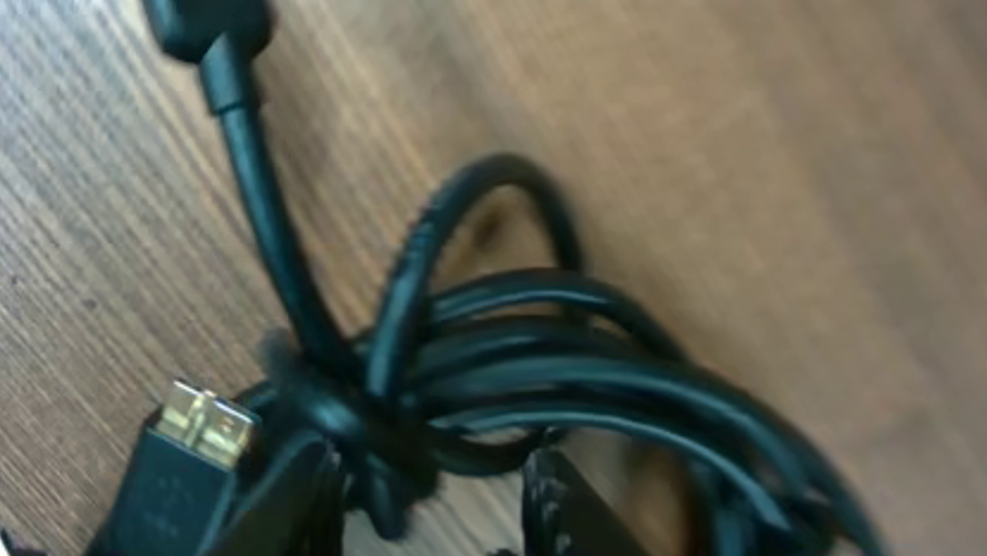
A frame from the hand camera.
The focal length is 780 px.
Does the end effector need a leftward or rightward shift to align with the smaller metal-tipped connector at <206, 421>?
[A] left [B] right
Answer: [A] left
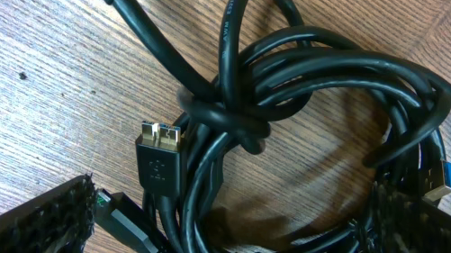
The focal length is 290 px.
Does the end effector need a leftward or rightward shift to align with the smaller metal-tipped connector at <438, 181>?
[A] left [B] right
Answer: [B] right
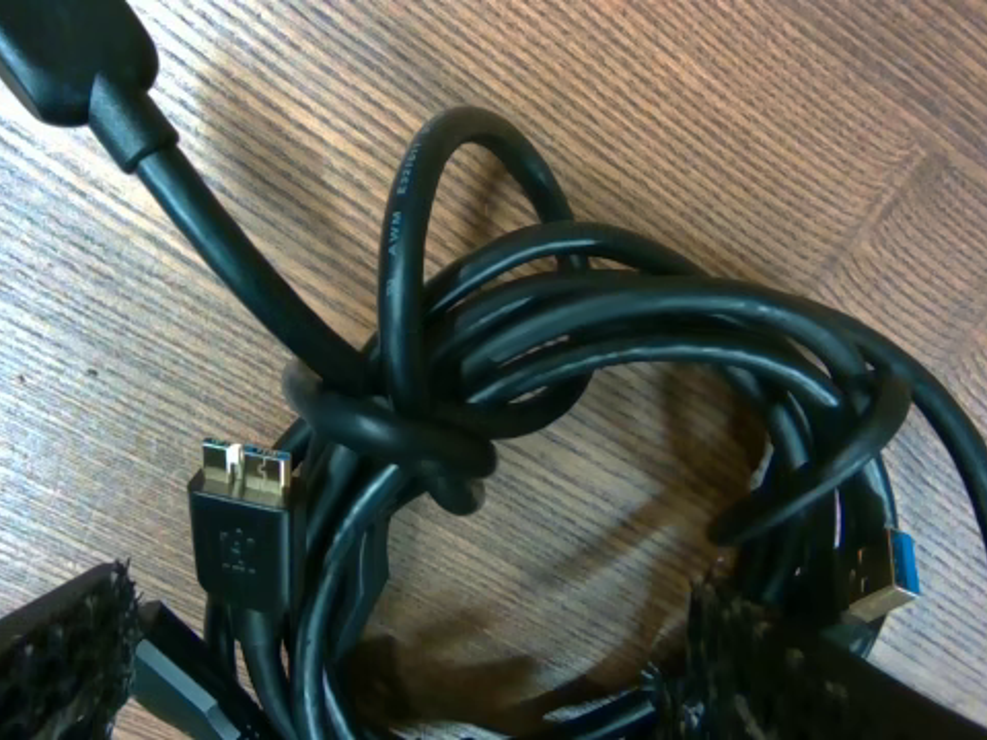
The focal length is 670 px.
Does the end effector need a leftward or rightward shift to align with the plug at <245, 502>?
[A] right [B] left
Answer: [B] left
